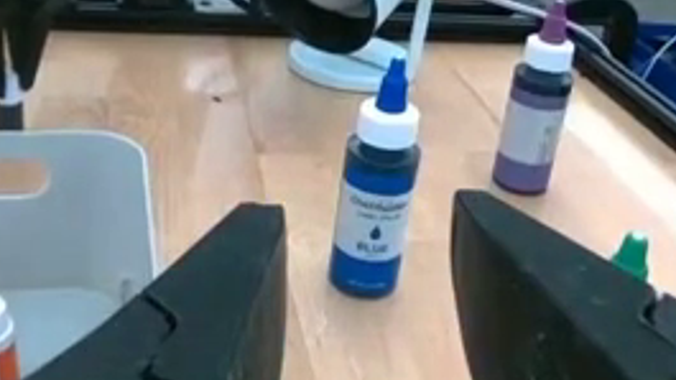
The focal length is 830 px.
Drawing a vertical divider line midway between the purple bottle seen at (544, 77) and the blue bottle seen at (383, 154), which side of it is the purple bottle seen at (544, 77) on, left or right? right
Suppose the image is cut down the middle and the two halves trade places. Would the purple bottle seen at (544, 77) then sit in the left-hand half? yes
